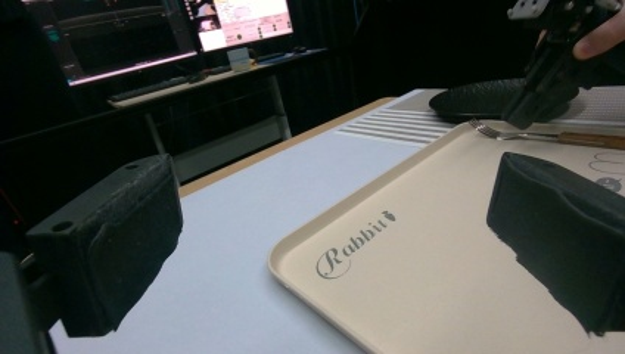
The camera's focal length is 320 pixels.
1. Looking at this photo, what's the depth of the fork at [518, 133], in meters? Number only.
0.416
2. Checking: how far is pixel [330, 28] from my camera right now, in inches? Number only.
88.7
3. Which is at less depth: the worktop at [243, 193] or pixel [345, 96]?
worktop at [243, 193]
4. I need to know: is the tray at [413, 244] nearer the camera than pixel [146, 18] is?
yep
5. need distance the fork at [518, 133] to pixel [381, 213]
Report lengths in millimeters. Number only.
240
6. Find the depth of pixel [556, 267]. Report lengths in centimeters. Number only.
7.2
